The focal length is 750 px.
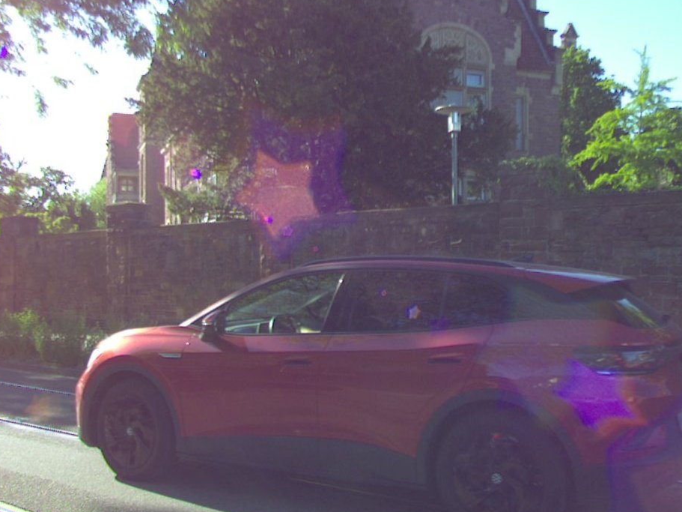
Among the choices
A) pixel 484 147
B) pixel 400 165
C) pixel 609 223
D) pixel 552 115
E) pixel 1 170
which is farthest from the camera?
pixel 1 170

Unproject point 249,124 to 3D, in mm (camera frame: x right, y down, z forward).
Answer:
(-2243, -3164, 18502)

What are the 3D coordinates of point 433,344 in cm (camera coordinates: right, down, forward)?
(54, 50, 440)

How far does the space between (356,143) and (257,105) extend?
3.05 m

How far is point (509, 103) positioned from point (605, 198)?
23980 mm

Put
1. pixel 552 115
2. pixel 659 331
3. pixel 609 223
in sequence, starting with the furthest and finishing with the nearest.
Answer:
pixel 552 115 > pixel 609 223 > pixel 659 331

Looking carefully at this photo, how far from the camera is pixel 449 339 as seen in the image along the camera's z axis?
4356 millimetres

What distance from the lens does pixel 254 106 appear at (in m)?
18.6

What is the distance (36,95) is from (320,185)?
26.0 ft

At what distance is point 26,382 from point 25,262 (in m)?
8.76

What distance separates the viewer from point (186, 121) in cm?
1975

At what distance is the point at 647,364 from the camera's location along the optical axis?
3766 millimetres

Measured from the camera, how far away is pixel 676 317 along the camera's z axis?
3863 mm

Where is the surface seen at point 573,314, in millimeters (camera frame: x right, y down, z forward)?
(1302, 316, 4166)

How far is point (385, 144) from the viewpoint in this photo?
18.3m

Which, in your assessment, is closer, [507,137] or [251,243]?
[251,243]

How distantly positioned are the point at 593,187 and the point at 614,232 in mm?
980

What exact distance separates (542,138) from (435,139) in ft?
69.8

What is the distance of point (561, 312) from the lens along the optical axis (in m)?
4.12

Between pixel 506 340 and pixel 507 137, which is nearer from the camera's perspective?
pixel 506 340

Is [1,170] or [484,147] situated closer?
[484,147]

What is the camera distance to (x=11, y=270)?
756 inches

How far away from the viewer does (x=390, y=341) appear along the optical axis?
4.51 m
